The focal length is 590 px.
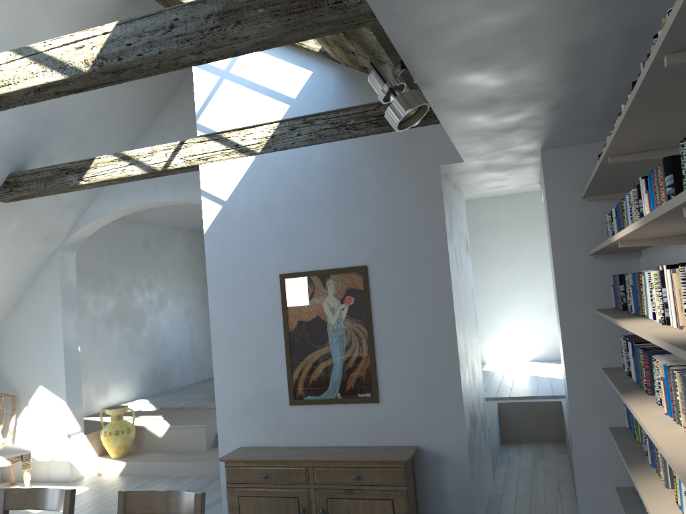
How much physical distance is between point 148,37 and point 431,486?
350 centimetres

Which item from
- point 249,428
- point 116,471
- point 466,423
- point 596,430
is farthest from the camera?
point 116,471

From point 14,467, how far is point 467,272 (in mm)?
5901

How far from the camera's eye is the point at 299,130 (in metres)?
4.82

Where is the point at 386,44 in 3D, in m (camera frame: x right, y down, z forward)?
(0.26, -1.29, 3.61)

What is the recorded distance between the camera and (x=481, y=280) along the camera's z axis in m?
10.6

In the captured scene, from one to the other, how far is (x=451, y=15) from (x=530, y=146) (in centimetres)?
221

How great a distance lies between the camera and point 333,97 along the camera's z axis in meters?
4.72

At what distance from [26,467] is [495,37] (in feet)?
22.4

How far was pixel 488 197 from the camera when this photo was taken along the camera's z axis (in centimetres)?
1061

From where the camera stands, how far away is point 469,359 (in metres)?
4.94

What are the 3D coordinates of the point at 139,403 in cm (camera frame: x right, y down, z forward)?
(-316, 227, 923)

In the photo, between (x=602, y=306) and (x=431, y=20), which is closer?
(x=431, y=20)

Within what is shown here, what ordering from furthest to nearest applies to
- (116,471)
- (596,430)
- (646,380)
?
(116,471) → (596,430) → (646,380)

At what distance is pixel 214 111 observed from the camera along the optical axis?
5.06 meters

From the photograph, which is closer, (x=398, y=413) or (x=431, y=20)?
(x=431, y=20)

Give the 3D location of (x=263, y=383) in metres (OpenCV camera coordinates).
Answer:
(-0.64, 1.03, 4.80)

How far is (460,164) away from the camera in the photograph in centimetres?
444

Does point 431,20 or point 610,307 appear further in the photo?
point 610,307

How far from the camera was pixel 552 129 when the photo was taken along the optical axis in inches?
144

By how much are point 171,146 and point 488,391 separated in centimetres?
494

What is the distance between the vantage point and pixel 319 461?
167 inches

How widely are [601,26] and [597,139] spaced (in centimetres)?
195
